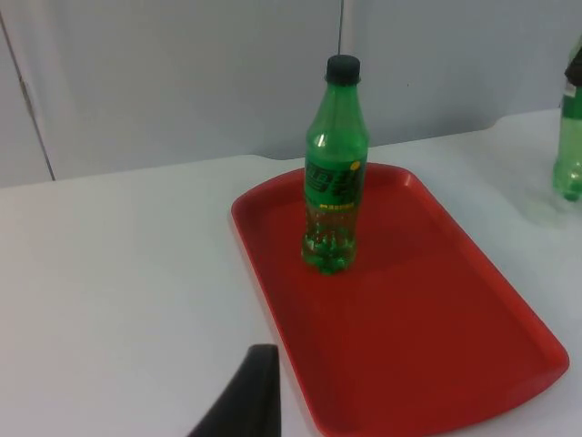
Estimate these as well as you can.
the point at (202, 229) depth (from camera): 67.9cm
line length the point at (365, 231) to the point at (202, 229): 19.9cm
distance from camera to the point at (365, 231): 67.9cm
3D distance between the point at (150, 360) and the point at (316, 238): 20.9cm
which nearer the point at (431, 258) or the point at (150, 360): the point at (150, 360)
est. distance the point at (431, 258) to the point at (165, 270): 30.4cm
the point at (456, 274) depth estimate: 62.6cm
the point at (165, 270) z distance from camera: 62.4cm
